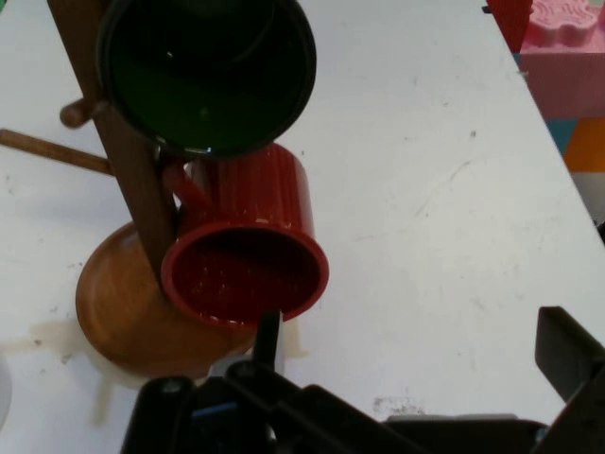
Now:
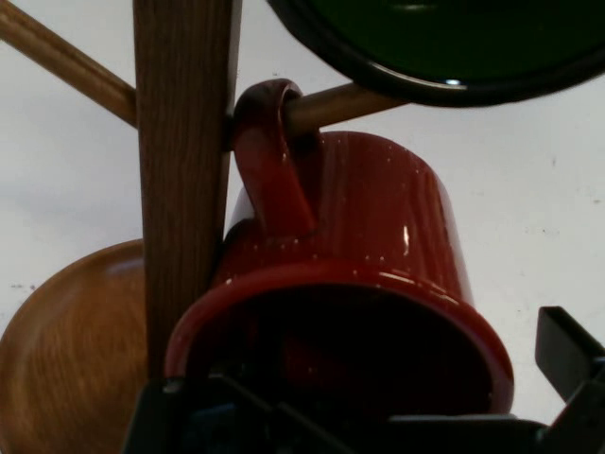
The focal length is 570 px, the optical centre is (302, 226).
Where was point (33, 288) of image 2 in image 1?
[81, 264]
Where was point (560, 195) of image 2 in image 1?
[420, 107]
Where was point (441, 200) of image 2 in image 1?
[285, 165]
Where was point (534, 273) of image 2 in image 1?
[399, 172]
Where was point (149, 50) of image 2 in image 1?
[109, 148]
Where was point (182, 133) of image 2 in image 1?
[136, 176]
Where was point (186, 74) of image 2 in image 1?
[129, 153]
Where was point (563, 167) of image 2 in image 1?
[424, 83]
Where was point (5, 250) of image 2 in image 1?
[55, 246]
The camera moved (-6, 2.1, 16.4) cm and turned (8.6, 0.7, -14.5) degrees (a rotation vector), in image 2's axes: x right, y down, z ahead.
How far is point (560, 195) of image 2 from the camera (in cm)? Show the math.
Same point in image 1: (420, 107)
Lens distortion: small
Corrected for the turn = (420, 107) rotated by (-8.6, -0.7, 14.5) degrees = (426, 225)
Shift in x = 426 − 560 = -134 px
Pixels from centre = 426 − 302 = 124 px
Depth = (focal length × move right − pixels from centre × move ahead) / shift = (570 × (-6) − 124 × 16.4) / (-134) = (-3420 − 2033.6) / (-134) = -5453.6 / (-134) = 40.7 cm
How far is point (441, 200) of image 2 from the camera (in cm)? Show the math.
Same point in image 1: (285, 165)
Lens distortion: small
Corrected for the turn = (285, 165) rotated by (-8.6, -0.7, 14.5) degrees = (283, 247)
Shift in x = 283 − 441 = -158 px
Pixels from centre = 283 − 302 = -19 px
Depth = (focal length × move right − pixels from centre × move ahead) / shift = (570 × (-6) − (-19) × 16.4) / (-158) = (-3420 − (-311.6)) / (-158) = -3108.4 / (-158) = 19.7 cm
